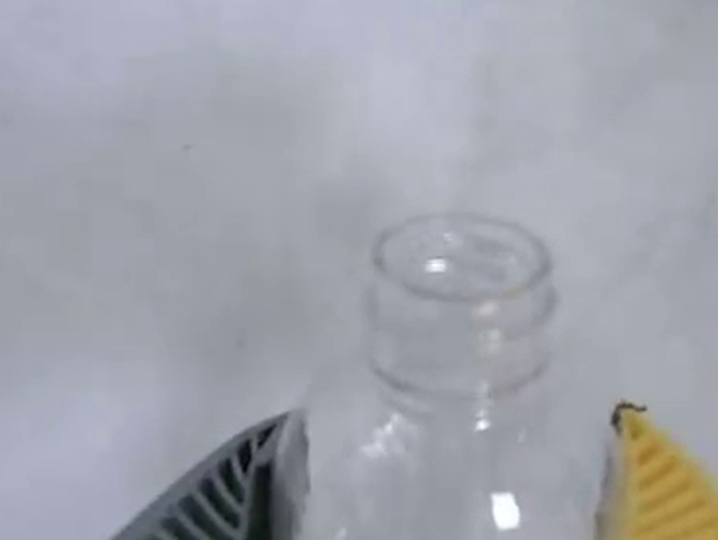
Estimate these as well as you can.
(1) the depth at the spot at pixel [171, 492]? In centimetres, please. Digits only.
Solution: 11.6
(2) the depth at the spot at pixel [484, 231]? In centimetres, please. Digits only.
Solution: 14.2
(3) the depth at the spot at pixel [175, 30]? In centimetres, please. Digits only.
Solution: 13.5
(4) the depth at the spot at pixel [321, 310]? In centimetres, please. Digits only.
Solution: 14.6
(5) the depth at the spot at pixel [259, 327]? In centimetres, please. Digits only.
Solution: 14.7
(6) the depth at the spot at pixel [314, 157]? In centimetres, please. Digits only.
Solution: 14.0
